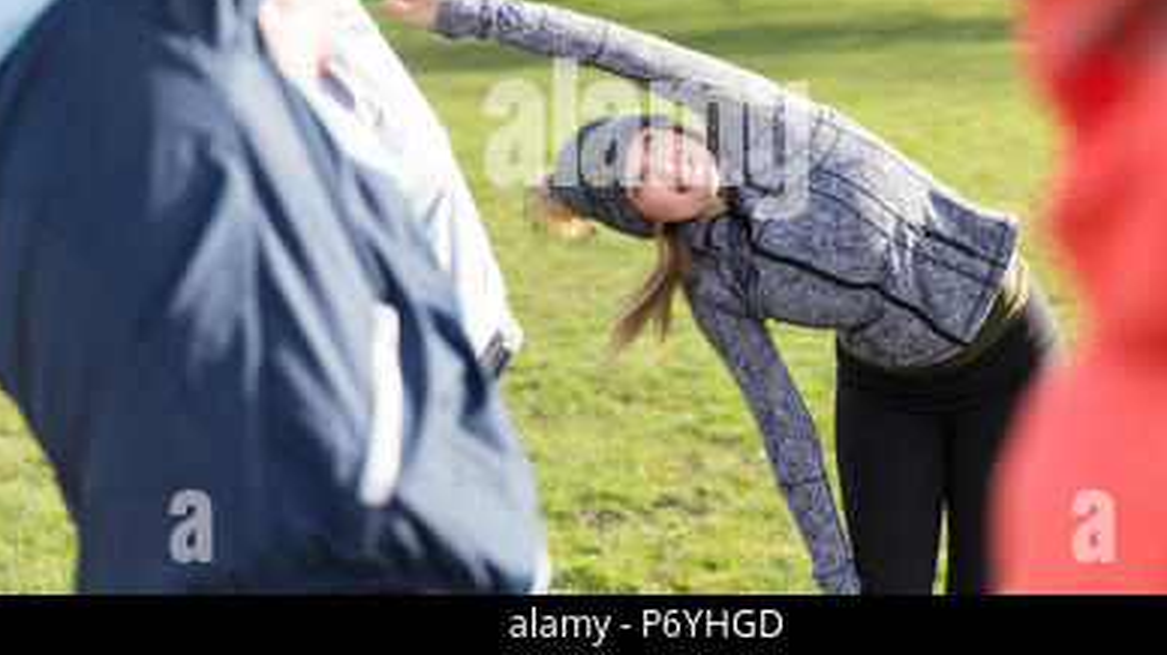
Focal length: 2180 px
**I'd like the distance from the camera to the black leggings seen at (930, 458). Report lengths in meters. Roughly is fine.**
I'd say 3.34 m.

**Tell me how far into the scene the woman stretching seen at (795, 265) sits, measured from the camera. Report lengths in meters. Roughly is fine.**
The woman stretching seen at (795, 265) sits about 3.18 m away.

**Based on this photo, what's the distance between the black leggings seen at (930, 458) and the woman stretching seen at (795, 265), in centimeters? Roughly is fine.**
roughly 41 cm

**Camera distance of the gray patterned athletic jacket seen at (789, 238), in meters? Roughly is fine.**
Close to 3.18 m.

